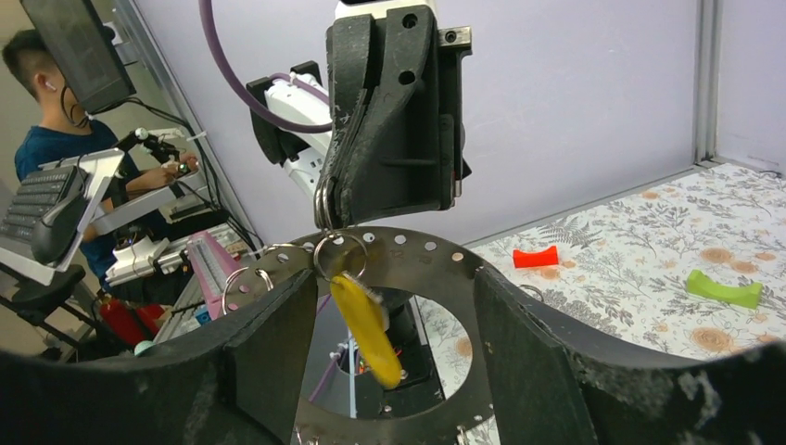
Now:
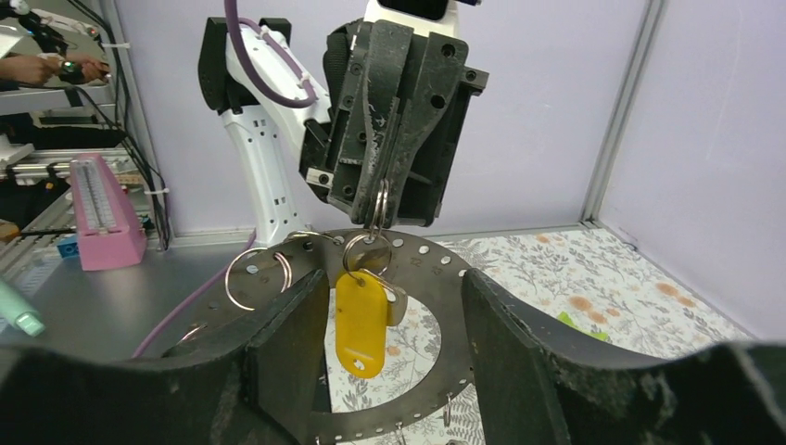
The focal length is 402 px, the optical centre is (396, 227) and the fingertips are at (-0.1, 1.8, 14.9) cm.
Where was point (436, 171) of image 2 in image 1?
[438, 150]
